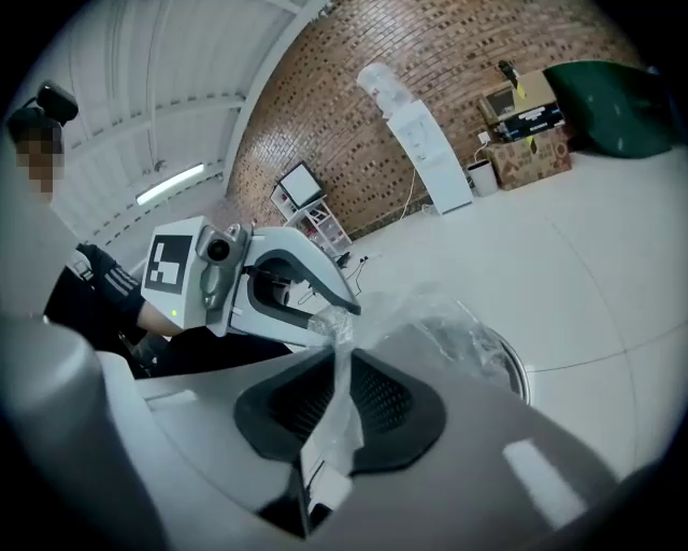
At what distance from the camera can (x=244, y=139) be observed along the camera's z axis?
191.4cm

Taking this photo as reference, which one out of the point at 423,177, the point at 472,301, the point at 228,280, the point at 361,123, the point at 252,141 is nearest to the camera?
the point at 228,280

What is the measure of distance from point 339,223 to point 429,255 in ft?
5.231

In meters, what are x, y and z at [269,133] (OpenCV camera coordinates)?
(-1.020, -1.862, 1.724)

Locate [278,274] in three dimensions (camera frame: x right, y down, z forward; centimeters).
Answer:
(-6.4, 0.5, 15.4)

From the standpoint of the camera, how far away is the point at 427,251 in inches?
36.58

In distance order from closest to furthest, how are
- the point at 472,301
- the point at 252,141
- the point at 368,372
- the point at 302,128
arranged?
the point at 368,372
the point at 472,301
the point at 302,128
the point at 252,141

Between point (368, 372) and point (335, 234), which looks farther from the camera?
point (335, 234)

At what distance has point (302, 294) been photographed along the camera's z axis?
5.814 feet

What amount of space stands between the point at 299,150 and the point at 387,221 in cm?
143.8

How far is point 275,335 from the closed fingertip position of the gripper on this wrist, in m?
0.050

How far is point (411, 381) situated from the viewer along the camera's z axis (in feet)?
0.203

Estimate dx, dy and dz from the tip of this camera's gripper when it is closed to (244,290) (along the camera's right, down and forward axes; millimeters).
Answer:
(-80, -35, 22)

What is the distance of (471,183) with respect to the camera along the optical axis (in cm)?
116.8

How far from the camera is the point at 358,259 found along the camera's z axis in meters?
1.563

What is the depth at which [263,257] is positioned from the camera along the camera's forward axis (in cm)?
13.2

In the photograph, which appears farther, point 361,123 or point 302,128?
point 302,128

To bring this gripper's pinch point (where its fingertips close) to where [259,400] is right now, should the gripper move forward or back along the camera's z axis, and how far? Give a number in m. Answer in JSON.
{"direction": "back", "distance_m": 0.057}

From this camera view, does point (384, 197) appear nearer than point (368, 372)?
No

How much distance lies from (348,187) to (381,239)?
78.6 cm

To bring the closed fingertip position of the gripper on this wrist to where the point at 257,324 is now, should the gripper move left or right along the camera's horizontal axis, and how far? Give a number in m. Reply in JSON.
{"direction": "left", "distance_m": 0.066}

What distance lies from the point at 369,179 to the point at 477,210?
3.838 ft

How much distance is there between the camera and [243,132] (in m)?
1.832

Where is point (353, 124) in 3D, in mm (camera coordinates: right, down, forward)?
(95, -1471, 1315)

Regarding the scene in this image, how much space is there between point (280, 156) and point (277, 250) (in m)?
2.525

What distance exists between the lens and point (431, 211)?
136.3 centimetres

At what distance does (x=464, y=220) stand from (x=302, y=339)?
1207mm
